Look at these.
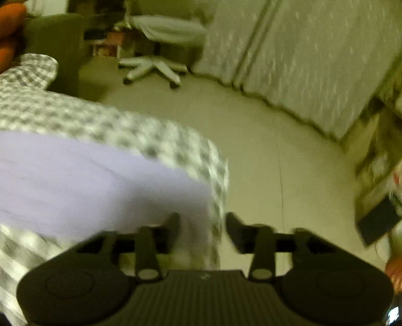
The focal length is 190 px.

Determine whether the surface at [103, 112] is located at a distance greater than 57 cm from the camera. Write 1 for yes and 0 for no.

0

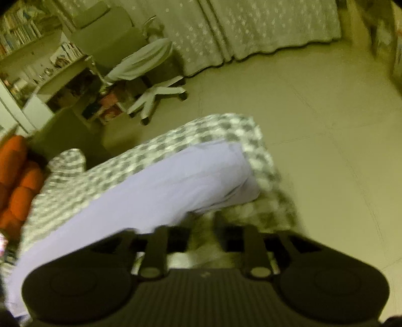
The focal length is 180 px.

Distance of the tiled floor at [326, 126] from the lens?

roughly 67.2 cm

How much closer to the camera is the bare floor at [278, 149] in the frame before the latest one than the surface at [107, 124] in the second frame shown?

61.1 cm

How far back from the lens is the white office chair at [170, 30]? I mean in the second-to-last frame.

roughly 91.8 cm

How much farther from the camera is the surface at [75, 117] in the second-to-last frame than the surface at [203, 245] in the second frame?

6.4 cm

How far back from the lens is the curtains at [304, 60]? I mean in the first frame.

roughly 123.5 cm

